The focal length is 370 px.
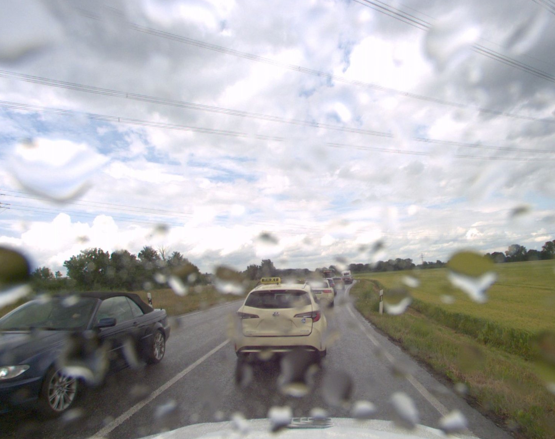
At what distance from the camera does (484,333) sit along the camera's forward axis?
11659 mm

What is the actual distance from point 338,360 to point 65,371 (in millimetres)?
4180

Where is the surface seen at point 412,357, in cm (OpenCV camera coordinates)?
(254, 256, 652)

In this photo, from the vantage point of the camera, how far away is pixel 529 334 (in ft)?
32.2

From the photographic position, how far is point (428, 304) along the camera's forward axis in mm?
20731

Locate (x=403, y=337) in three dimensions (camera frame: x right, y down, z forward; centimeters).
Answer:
(312, 286, 864)

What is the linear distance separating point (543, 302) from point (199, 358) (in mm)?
20353

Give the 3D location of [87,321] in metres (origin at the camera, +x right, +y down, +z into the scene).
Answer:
(-2.81, 1.52, 5.49)

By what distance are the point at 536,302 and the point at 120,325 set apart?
2193cm

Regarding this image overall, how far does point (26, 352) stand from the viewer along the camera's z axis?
14.9 feet

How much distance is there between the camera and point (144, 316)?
654 cm

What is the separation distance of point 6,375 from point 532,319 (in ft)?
53.0

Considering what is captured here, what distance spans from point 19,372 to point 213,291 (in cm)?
3457

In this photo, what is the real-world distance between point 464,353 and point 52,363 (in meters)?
6.85

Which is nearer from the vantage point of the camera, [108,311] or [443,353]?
[443,353]

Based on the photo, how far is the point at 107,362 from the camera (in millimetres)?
5216

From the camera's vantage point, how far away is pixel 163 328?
7070 mm

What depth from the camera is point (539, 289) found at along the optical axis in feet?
97.0

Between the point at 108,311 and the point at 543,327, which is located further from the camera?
the point at 543,327

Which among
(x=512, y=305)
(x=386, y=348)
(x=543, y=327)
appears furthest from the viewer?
(x=512, y=305)

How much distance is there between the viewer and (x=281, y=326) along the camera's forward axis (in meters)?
6.18

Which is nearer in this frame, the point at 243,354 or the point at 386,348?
the point at 243,354

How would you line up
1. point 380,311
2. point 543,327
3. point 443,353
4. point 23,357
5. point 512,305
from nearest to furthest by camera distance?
1. point 23,357
2. point 443,353
3. point 543,327
4. point 380,311
5. point 512,305
